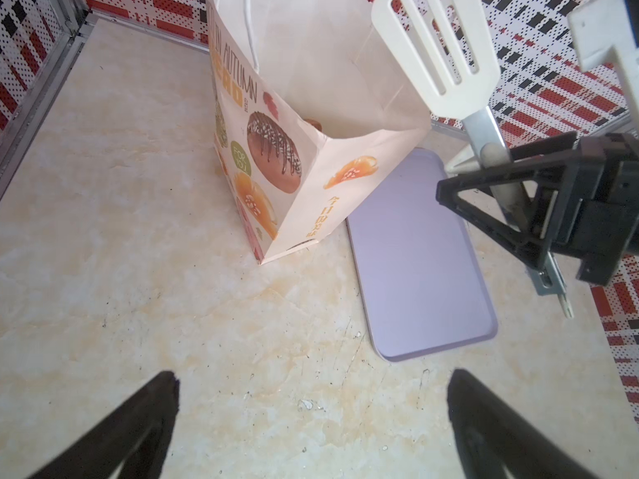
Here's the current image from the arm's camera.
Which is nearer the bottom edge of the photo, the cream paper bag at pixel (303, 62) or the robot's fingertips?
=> The robot's fingertips.
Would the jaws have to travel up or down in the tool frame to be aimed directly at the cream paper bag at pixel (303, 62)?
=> Up.
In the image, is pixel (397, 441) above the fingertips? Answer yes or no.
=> No.
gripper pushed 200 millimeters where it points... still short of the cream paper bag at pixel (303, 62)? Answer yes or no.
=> Yes.
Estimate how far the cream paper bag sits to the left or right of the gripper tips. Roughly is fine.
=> Left: 8 millimeters.
